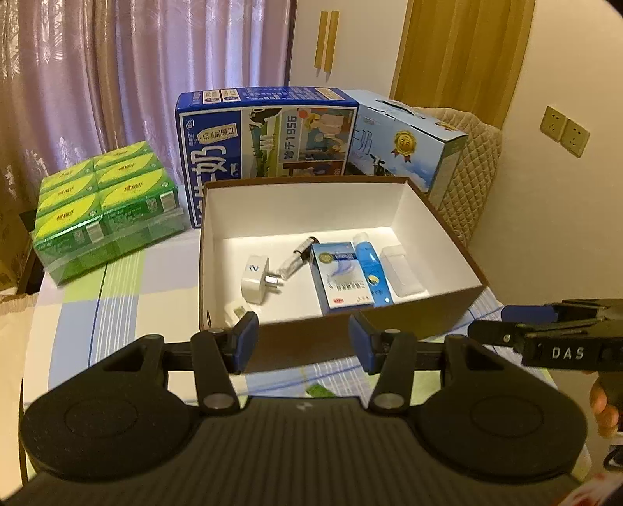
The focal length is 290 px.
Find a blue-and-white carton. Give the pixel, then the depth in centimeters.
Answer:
(343, 278), 40.1 centimeters

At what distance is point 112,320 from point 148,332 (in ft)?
0.22

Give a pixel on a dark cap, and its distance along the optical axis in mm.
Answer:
(297, 258), 447 mm

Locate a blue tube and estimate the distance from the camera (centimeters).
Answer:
(372, 271), 45.4 centimeters

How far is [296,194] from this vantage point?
0.46 metres

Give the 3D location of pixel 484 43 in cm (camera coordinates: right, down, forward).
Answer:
(49.0, -55.5, 52.6)

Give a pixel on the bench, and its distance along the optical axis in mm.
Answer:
(117, 280), 396 mm

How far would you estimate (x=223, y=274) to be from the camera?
436mm

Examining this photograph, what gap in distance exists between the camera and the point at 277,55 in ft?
3.69

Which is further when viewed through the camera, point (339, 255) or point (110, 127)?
point (110, 127)

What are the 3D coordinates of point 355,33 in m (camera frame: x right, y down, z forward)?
(0.143, -0.603, 0.645)

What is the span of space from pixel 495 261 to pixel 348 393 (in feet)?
2.91

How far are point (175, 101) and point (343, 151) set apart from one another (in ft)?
3.52

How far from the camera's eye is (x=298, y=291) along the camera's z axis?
0.43m

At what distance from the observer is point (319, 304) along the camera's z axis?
16.37 inches

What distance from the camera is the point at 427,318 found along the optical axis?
12.91 inches

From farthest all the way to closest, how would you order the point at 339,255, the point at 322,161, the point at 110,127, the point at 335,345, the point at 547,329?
the point at 110,127 > the point at 322,161 > the point at 339,255 > the point at 335,345 > the point at 547,329

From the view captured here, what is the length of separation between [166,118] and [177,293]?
1151 mm

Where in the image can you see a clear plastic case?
(402, 271)

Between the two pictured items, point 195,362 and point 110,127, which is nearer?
point 195,362

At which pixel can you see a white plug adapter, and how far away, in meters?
(255, 279), 0.375 meters

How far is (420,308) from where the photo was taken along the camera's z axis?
0.984ft

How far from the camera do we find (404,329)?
332mm
